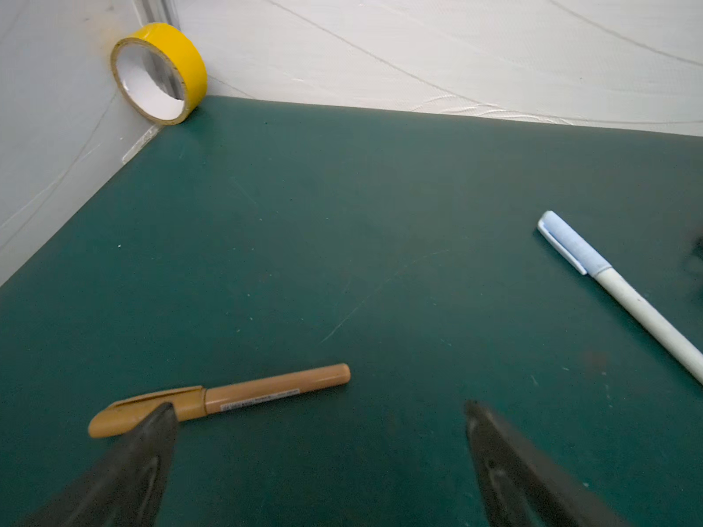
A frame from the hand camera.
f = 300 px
Q: Is pixel (116, 257) further back in the scene than pixel (101, 332)? Write 1 for yes and 0 for no.
A: 1
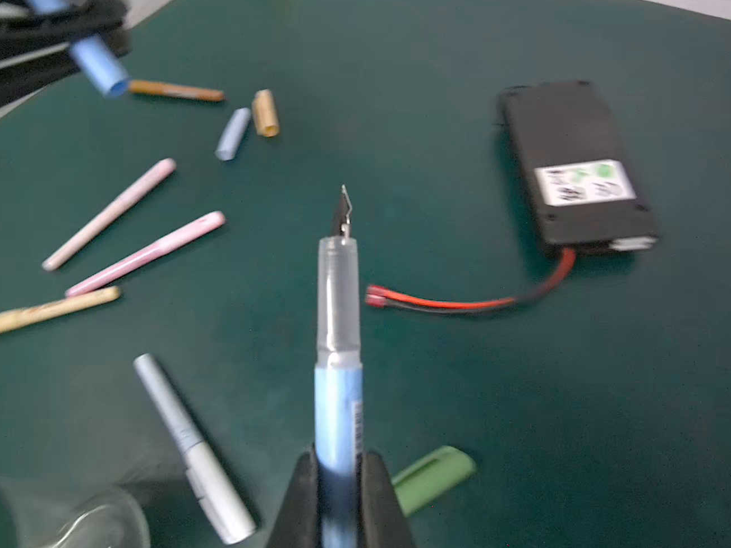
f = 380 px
Q: Is pixel (672, 148) further back in the scene than pixel (315, 529)? Write 1 for yes and 0 for no.
A: 1
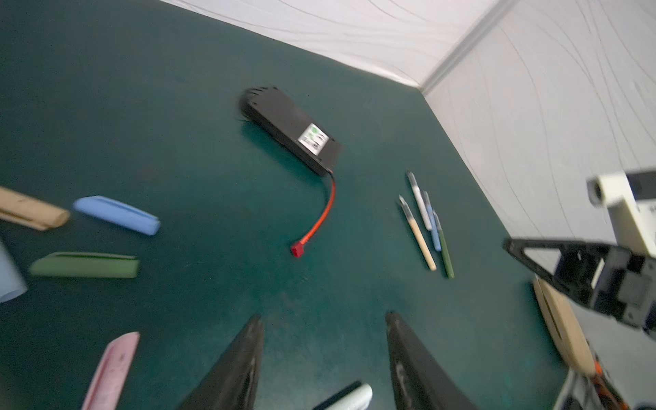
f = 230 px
Q: Is pixel (320, 49) further back in the scene than pixel (428, 61)? Write 1 for yes and 0 for no.
A: 0
